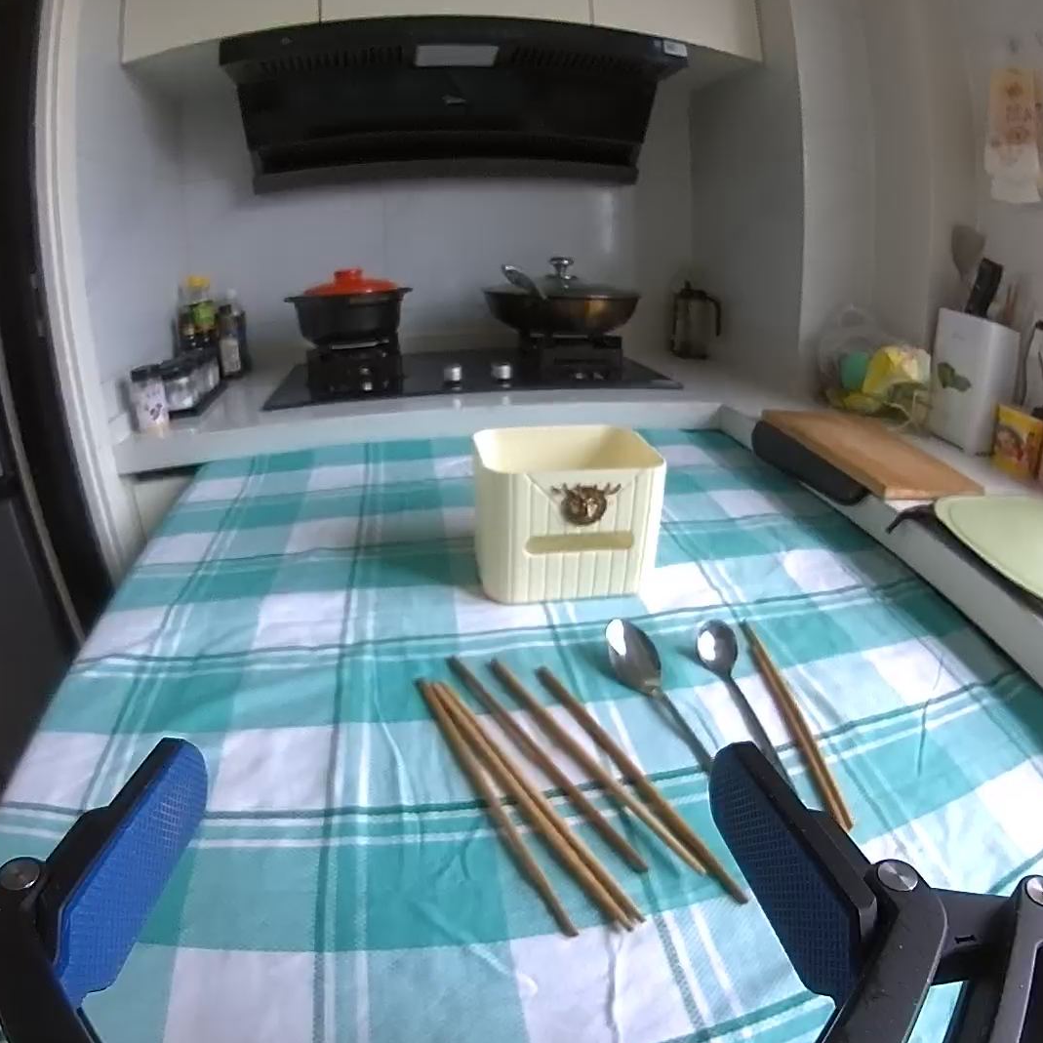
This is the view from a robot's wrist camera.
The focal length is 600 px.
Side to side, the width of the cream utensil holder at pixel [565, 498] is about 16.2 cm.
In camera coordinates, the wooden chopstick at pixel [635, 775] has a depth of 35.6 cm.
